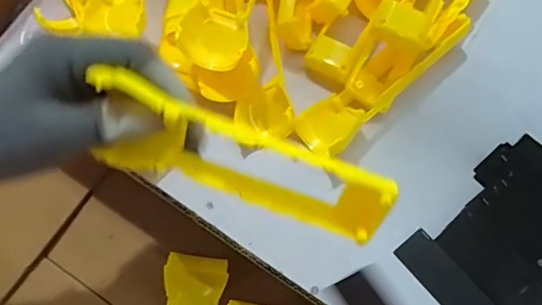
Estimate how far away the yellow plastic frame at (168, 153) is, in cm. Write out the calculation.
Edge pixels: (85, 77), (393, 207)
Actual span ≈ 17.7 cm
Span in the image = √((393 - 85)² + (207 - 77)²) = 334 px
Focal length ≈ 460 px
Depth = focal length × actual span / span in the image = 460 × 17.7 / 334 = 24.4 cm
